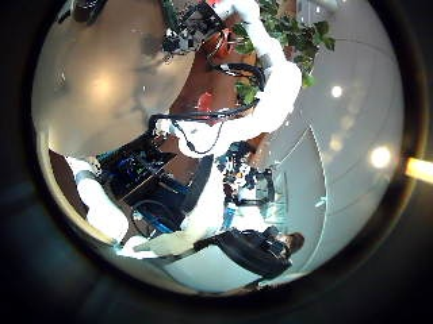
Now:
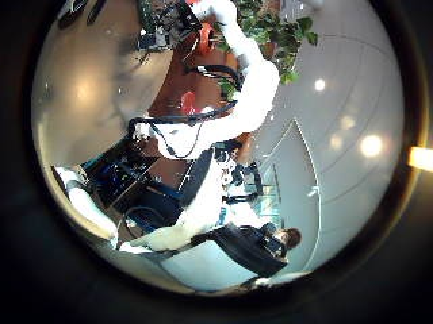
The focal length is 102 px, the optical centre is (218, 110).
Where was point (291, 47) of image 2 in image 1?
[309, 52]
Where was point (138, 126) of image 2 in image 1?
[159, 122]
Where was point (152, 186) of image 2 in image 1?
[164, 182]
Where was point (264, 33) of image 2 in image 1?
[283, 36]
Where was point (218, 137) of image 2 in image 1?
[239, 135]
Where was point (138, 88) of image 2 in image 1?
[161, 86]
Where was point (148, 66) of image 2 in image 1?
[170, 66]
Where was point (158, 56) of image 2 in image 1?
[181, 57]
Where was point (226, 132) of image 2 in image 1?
[247, 132]
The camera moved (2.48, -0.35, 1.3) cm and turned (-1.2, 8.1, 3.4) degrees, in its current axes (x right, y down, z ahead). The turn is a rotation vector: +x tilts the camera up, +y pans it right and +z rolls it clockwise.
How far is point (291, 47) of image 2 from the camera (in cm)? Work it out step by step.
Match in image 1: (309, 52)
Lens distortion: too large to triangulate
Depth by eye ≈ 114.4 cm
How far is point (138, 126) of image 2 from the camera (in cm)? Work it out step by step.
Match in image 1: (159, 122)
Lens distortion: too large to triangulate
Depth by eye ≈ 40.6 cm
